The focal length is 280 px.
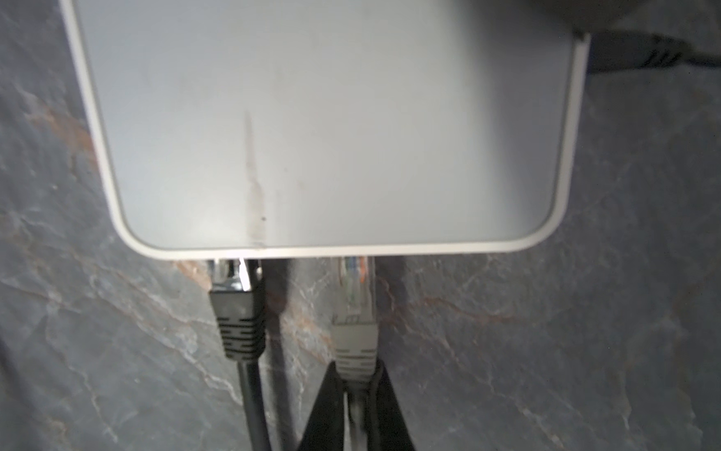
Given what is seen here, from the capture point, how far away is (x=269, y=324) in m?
0.095

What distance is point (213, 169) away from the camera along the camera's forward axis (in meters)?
0.062

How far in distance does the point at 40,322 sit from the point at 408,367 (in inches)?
5.20

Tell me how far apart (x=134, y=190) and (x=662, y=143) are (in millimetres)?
140

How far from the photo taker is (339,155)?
0.198 ft

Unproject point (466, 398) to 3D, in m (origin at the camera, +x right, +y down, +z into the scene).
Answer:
(0.038, 0.058, 0.103)

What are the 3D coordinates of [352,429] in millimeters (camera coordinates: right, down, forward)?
(-2, 45, 67)

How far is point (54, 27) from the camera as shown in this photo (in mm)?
73

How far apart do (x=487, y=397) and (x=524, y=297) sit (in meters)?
0.038

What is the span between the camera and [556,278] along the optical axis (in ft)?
0.296

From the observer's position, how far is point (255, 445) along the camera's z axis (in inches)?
3.83

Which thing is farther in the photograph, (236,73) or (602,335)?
(602,335)

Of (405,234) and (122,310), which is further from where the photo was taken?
(122,310)

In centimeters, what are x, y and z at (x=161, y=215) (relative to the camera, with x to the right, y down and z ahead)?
(-4.9, -0.2, 6.6)

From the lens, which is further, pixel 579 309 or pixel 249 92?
pixel 579 309

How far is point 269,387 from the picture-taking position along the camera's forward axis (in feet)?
0.335

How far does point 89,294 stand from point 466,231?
123 mm

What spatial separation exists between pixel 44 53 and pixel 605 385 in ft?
0.662

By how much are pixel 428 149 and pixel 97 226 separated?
105 mm

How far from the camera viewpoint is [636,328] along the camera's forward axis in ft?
0.310

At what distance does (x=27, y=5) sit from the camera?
0.234ft
